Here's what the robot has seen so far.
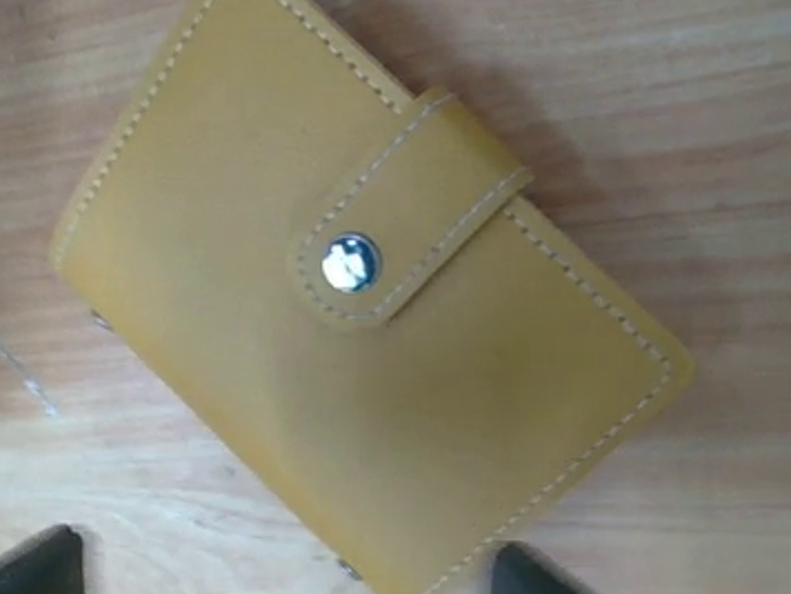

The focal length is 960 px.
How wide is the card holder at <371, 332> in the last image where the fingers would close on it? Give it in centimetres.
10.3 centimeters.
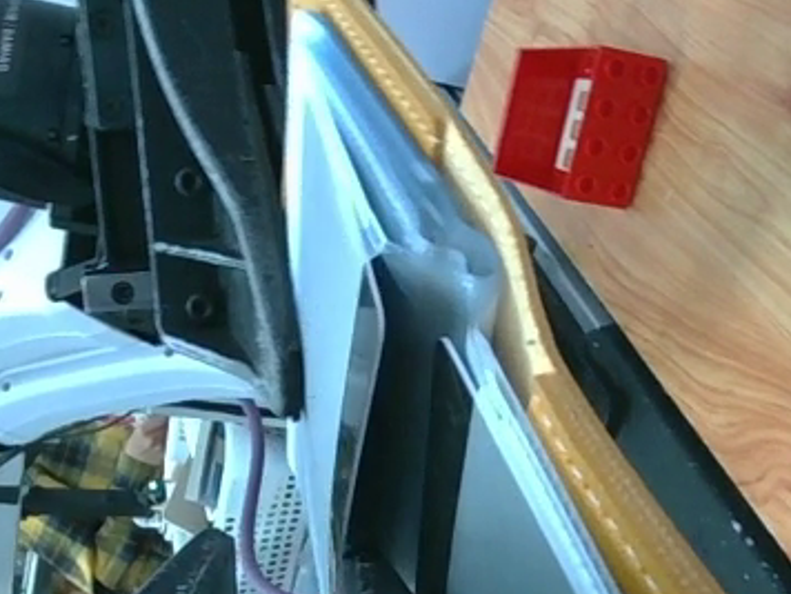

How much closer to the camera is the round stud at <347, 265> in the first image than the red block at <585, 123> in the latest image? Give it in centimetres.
24.5 centimeters.
